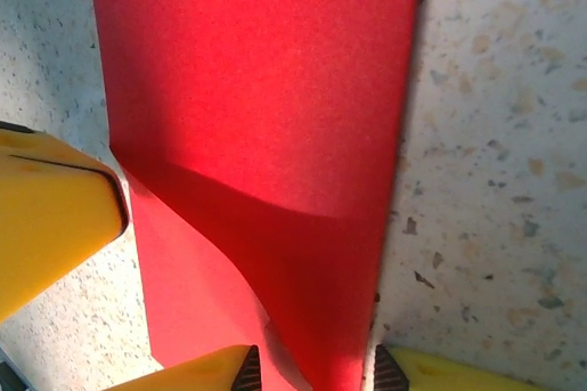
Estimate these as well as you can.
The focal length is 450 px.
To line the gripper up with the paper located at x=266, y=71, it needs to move 1.1 cm left.
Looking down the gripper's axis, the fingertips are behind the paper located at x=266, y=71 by 2.4 cm.
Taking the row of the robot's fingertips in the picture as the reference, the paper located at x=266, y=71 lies above it.
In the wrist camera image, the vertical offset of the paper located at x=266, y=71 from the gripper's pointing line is 5.6 cm up.
